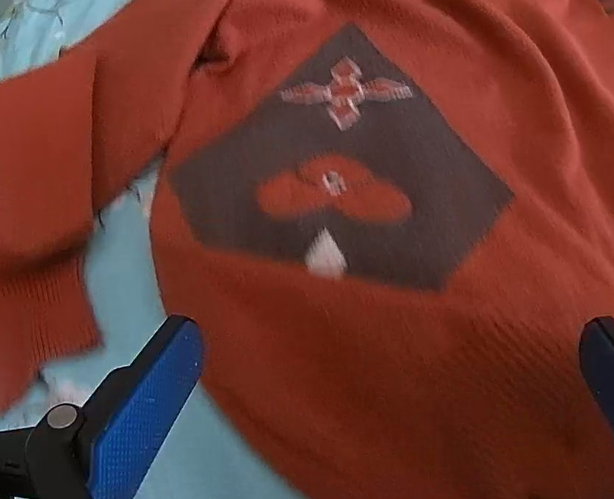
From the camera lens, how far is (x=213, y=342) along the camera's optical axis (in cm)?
17.4

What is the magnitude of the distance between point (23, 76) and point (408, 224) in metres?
0.24

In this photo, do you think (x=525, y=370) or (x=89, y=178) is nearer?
(x=525, y=370)

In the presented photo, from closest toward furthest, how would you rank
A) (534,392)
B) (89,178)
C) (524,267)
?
(534,392), (524,267), (89,178)

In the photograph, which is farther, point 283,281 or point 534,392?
point 283,281

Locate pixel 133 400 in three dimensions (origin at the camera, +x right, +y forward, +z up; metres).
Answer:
(-0.036, 0.084, -0.031)

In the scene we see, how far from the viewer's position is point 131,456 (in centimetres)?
8.1

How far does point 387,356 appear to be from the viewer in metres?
0.15

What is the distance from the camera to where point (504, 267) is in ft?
0.53

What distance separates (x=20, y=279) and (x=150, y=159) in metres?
0.10

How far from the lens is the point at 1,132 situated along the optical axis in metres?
0.20

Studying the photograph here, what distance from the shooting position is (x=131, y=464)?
0.263 ft

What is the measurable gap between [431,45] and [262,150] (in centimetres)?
12.9

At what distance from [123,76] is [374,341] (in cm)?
22.1

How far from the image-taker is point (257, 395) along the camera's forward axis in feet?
0.53

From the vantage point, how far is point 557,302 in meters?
0.15

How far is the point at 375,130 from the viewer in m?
0.23

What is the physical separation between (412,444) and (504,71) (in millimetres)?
218

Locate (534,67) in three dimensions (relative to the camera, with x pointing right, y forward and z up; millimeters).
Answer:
(136, 233, 109)

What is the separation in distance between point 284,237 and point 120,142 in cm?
12.1

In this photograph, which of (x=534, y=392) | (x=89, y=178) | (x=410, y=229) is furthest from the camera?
(x=89, y=178)

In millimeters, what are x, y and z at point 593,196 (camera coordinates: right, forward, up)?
(146, 198, 24)

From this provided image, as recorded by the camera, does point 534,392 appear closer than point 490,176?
Yes
